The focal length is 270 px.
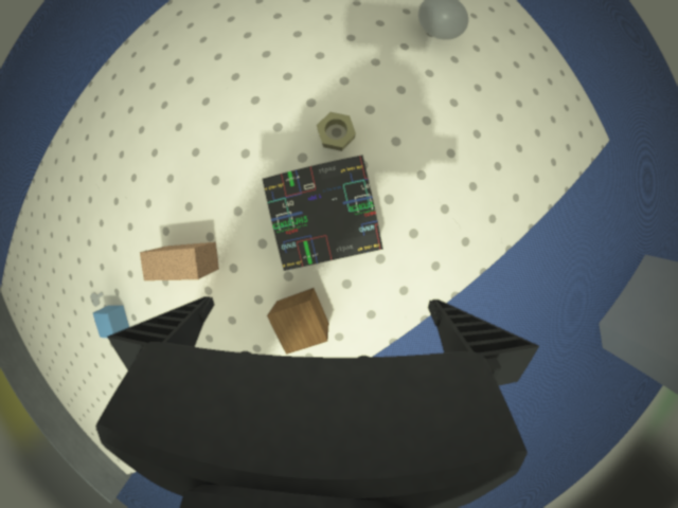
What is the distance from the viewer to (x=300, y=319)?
27.6cm

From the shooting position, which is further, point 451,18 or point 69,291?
point 69,291

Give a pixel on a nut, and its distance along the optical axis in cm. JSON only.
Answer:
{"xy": [336, 121], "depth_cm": 28.1}

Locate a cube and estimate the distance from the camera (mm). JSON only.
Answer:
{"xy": [299, 321], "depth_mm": 277}

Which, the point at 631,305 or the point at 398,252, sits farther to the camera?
the point at 631,305

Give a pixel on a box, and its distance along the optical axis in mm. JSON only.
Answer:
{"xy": [322, 213], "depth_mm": 261}

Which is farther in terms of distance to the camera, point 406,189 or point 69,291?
point 69,291

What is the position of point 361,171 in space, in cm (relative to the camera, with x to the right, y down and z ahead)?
(2.2, -8.0, 25.5)

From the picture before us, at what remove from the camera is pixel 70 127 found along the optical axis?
0.917 ft

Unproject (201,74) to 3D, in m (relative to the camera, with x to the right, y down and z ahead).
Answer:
(-0.186, -0.243, 0.279)

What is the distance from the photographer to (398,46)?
275 mm

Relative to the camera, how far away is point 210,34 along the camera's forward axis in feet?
0.88

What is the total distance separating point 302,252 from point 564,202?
1546mm

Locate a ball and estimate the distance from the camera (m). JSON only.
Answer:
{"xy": [443, 18], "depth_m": 0.219}

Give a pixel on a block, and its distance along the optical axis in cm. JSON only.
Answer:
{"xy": [110, 320], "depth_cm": 29.2}

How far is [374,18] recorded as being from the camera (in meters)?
0.27

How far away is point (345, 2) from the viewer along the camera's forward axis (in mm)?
263

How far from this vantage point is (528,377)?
1268mm

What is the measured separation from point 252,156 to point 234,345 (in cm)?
24.7

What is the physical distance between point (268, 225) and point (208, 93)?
0.20m

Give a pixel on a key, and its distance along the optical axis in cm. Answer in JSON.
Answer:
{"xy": [95, 298], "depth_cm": 32.4}

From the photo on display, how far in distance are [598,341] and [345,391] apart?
7.546 feet

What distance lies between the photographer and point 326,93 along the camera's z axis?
0.942 ft
